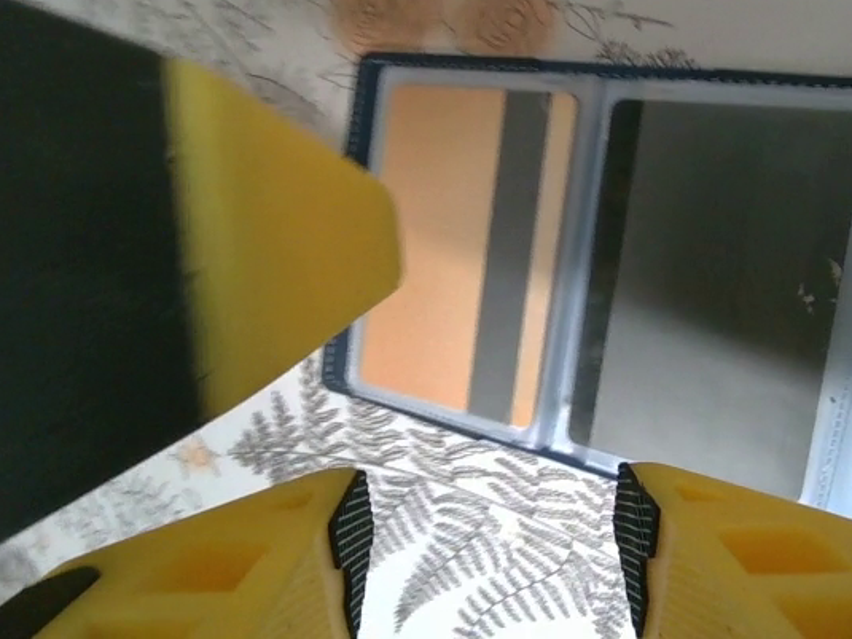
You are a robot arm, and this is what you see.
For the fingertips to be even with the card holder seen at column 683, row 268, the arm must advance 6 cm.
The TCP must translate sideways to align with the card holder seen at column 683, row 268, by 4 cm to the right.
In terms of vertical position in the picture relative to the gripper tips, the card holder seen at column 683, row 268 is further up.
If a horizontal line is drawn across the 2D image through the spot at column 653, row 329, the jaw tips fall below it.
